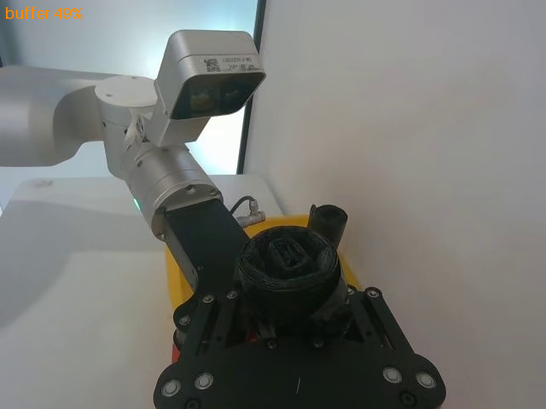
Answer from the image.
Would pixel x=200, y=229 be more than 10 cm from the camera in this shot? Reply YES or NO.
YES
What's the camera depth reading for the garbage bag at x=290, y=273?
About 13.3 cm from the camera.
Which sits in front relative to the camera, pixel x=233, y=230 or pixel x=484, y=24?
Pretty sure it's pixel x=233, y=230.
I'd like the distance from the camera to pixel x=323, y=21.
The depth is 52.1 cm.
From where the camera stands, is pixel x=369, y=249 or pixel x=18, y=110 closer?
Pixel x=18, y=110, it seems.
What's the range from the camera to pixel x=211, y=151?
Estimated at 101.0 cm.
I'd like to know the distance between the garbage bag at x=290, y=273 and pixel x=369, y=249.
~32.5 cm
